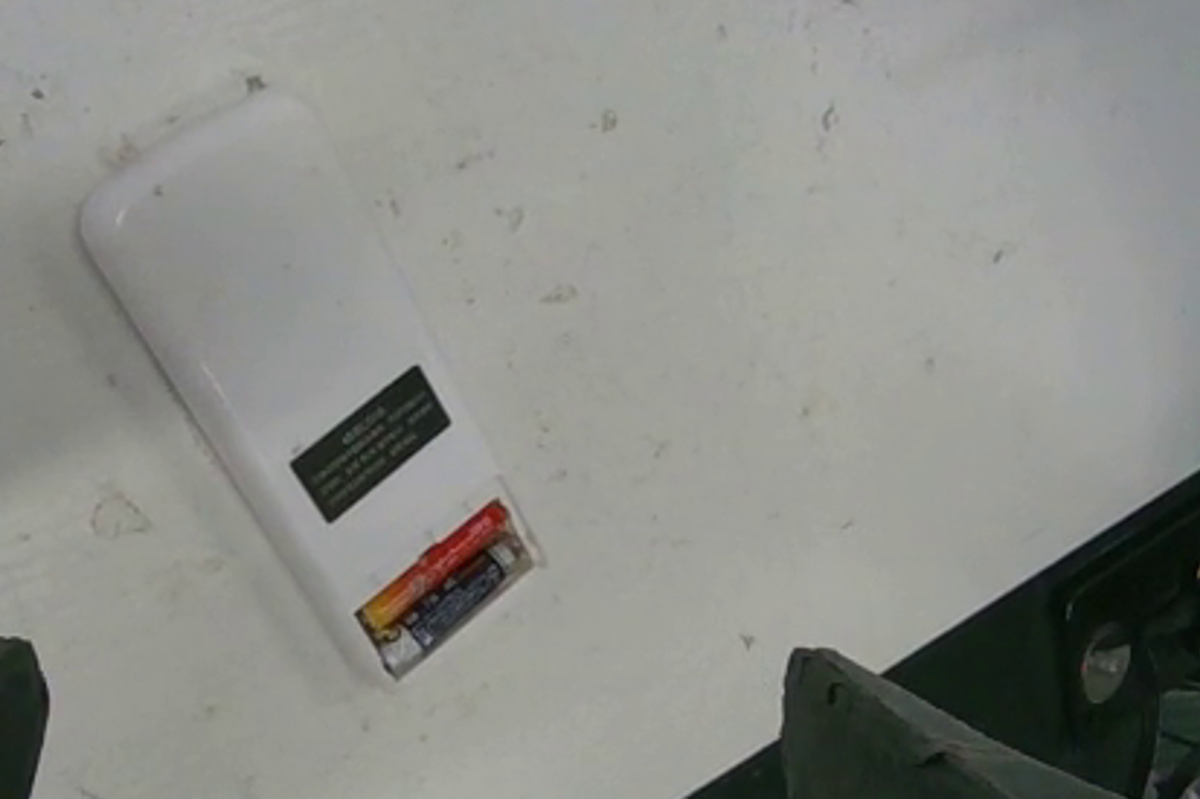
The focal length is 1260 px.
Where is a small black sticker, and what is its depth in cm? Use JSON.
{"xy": [402, 419], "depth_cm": 27.8}
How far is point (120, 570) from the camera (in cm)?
27.0
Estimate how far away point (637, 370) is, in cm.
33.4
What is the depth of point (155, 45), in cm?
25.2
